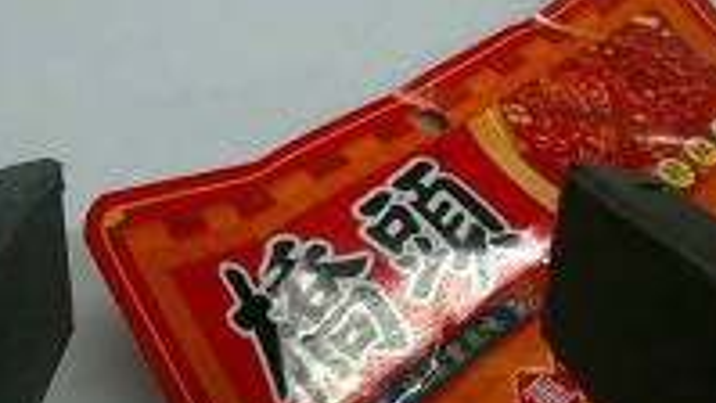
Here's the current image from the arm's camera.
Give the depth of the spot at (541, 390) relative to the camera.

14.1 centimetres

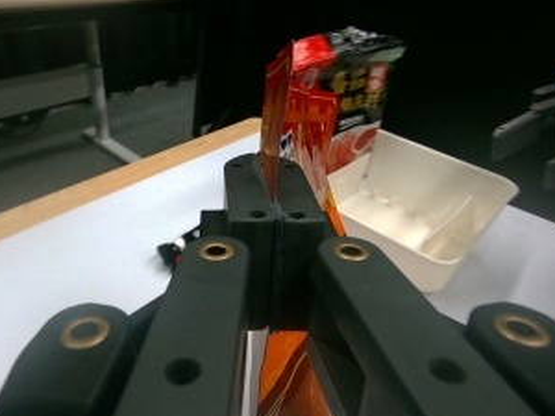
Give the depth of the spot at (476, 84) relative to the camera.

105.9 centimetres

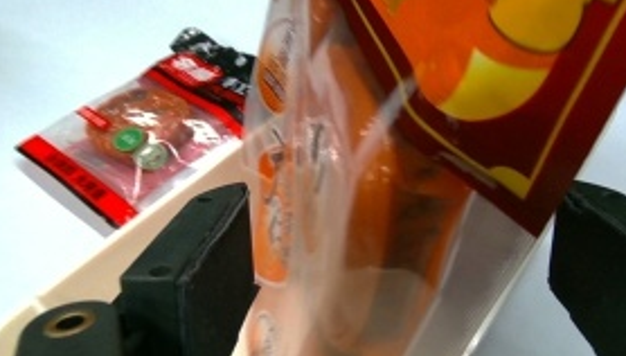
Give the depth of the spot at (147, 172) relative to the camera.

29.6 centimetres

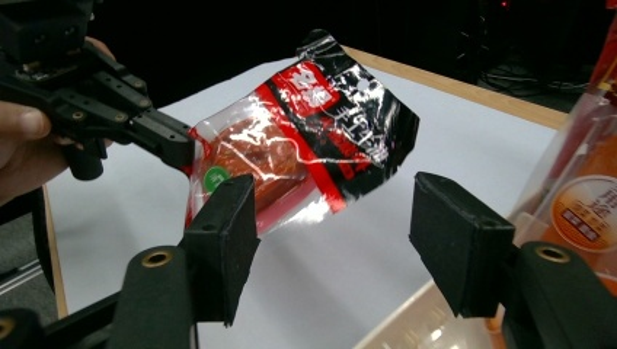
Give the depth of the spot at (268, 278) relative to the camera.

26.9 centimetres

